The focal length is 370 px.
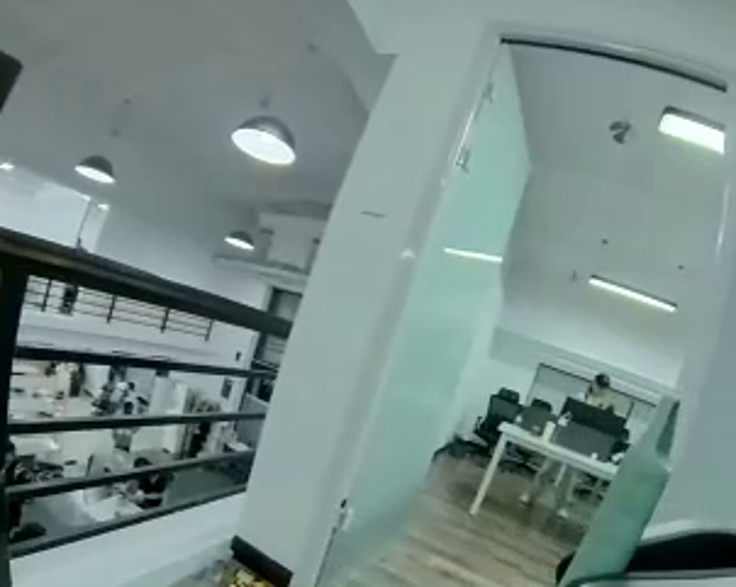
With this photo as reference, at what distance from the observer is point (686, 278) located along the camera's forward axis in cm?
392.7

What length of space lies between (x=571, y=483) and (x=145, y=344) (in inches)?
283.53

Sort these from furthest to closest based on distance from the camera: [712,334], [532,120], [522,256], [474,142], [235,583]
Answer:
[522,256] → [532,120] → [474,142] → [235,583] → [712,334]

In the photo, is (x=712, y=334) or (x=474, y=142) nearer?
(x=712, y=334)

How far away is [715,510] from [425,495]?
2.484 m

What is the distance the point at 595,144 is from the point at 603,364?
2.805 metres

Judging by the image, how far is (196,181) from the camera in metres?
5.817

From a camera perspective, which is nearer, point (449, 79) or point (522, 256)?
point (449, 79)

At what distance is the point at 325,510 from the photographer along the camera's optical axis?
43.69 inches

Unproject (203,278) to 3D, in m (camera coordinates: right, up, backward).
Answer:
(-2.811, 0.348, -6.270)

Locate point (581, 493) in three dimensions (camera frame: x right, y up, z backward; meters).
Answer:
(2.439, -2.112, -3.319)

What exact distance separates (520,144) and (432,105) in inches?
30.16

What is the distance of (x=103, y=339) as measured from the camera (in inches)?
225.50

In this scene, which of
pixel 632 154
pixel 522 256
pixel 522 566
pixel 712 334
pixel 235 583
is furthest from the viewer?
pixel 522 256

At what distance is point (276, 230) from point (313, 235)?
2.436ft

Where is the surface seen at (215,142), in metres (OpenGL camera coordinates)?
(-1.979, 2.074, -4.876)

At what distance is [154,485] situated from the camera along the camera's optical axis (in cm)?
415.1

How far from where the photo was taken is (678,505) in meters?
0.717

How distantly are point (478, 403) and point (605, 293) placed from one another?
2.382 m

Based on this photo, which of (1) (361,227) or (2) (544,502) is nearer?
(1) (361,227)

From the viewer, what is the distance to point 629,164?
120.34 inches

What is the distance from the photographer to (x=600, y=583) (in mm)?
89

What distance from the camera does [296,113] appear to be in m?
4.103
